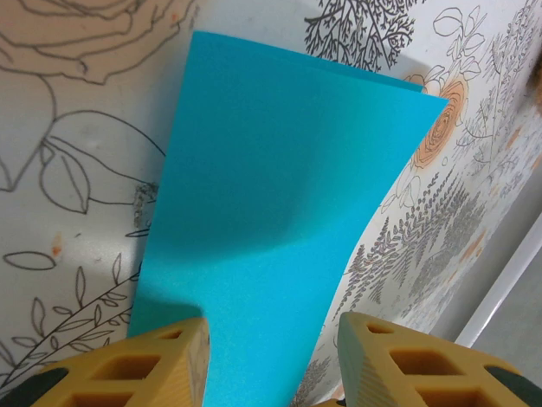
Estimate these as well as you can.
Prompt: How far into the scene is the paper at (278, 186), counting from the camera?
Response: about 8.4 centimetres

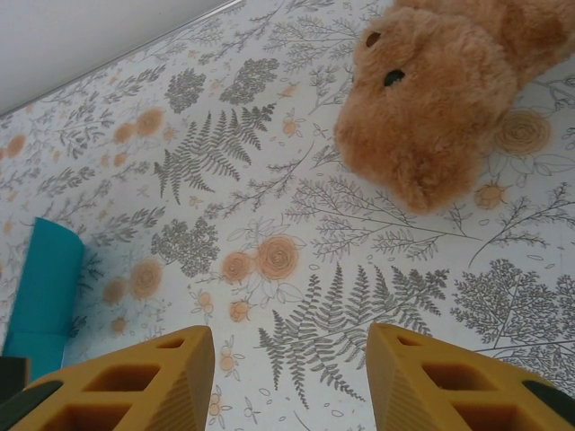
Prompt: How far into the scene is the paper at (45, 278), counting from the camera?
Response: about 33.8 centimetres

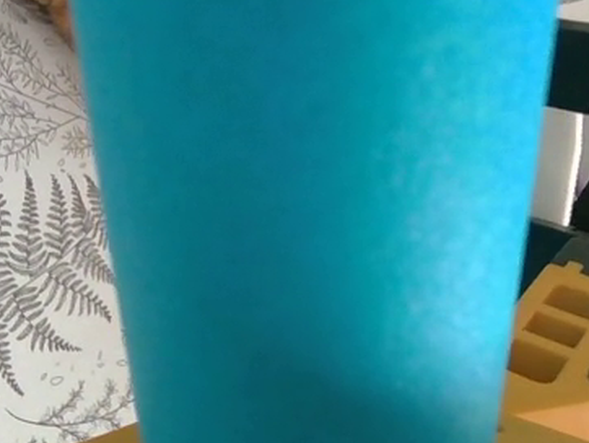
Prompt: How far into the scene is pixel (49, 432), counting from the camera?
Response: about 33.3 centimetres

